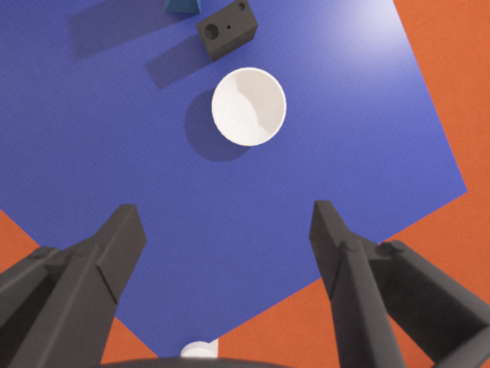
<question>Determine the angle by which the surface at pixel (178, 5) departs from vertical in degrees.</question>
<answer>0</answer>
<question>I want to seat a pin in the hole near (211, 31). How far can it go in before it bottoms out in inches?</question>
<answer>0.3</answer>
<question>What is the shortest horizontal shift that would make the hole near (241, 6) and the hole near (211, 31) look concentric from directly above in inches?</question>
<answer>2.1</answer>
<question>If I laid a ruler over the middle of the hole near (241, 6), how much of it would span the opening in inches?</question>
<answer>0.4</answer>
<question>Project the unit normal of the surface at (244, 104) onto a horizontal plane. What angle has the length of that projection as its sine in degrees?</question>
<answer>0</answer>
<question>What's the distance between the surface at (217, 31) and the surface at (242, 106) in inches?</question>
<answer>4.9</answer>
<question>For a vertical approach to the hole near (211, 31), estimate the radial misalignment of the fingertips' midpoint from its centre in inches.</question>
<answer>6.3</answer>
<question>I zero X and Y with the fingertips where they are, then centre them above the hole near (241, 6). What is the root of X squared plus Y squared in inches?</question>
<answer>7.6</answer>
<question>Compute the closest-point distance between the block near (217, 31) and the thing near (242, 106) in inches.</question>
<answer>1.3</answer>
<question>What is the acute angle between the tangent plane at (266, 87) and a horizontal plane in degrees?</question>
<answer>51</answer>
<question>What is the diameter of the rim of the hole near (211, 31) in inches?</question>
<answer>0.8</answer>
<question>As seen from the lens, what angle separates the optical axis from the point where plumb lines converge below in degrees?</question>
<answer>17</answer>
